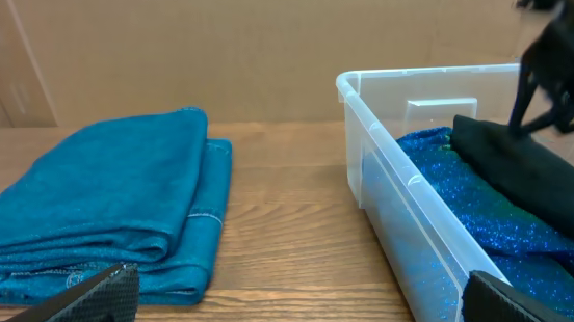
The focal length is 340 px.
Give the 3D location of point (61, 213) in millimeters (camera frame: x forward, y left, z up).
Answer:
(312, 204, -48)

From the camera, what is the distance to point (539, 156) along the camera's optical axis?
0.294 meters

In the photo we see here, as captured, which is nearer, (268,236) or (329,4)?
(268,236)

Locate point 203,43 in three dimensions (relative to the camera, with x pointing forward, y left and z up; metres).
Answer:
(0.551, 0.135, 0.191)

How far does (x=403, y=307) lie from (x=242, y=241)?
16.5 cm

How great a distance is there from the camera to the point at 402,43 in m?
0.547

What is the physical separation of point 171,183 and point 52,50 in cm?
39.1

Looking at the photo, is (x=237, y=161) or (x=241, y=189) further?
(x=237, y=161)

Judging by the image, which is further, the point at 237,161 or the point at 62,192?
the point at 237,161

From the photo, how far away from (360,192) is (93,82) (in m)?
0.495

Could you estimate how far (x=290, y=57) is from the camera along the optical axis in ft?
1.840

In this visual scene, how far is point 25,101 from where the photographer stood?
60.7 centimetres

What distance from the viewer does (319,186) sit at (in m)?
0.430

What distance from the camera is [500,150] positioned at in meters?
0.314

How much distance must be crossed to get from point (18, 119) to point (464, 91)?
2.422ft

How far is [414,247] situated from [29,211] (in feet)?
1.108

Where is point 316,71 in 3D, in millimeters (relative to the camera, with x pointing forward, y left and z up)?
(571, -51, 152)

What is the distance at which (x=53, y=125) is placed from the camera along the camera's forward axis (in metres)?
0.628

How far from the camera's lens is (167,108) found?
1.997 feet

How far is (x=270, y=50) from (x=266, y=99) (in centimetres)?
8.5

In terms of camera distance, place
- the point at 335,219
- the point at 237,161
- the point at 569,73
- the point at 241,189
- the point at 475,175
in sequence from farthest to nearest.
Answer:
the point at 237,161, the point at 241,189, the point at 335,219, the point at 475,175, the point at 569,73

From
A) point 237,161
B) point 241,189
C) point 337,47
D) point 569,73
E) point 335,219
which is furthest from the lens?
point 337,47

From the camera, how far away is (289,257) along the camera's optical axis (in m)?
0.327
